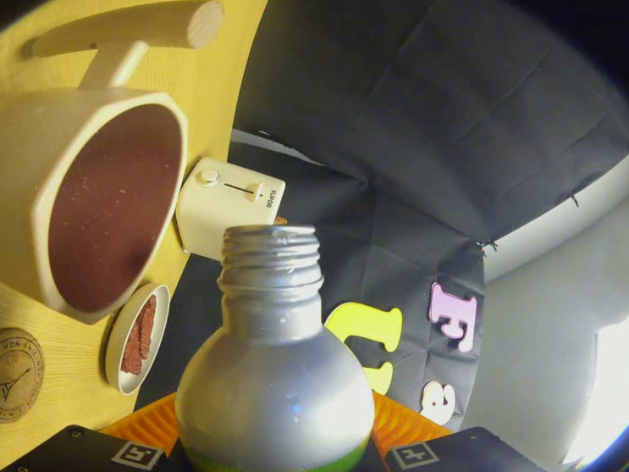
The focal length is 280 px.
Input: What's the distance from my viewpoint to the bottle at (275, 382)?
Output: 2.4 in
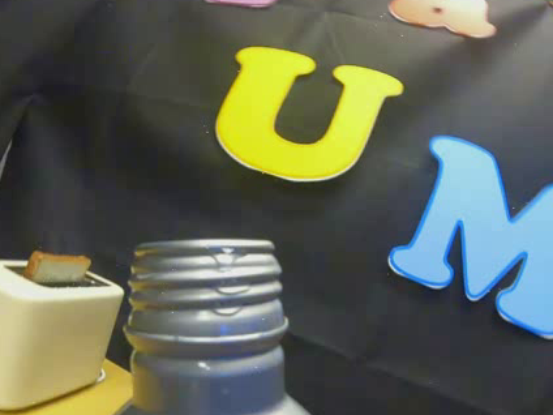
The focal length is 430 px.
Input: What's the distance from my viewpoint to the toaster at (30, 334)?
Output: 14.4 in
